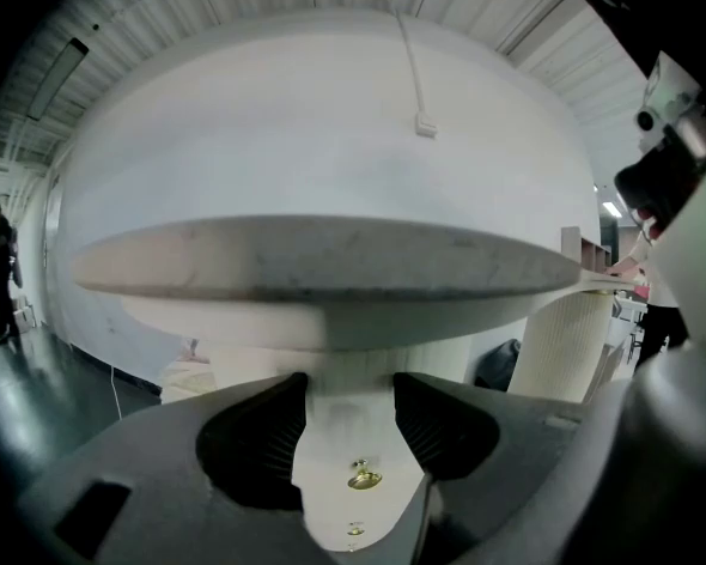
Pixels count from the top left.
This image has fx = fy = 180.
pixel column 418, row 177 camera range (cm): 63.1
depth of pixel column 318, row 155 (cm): 59.2
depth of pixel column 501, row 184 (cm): 66.7
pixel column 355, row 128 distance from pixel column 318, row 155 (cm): 19.0
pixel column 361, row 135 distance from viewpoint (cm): 59.6
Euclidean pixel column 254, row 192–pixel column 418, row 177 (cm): 62.6
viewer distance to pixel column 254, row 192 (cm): 58.6
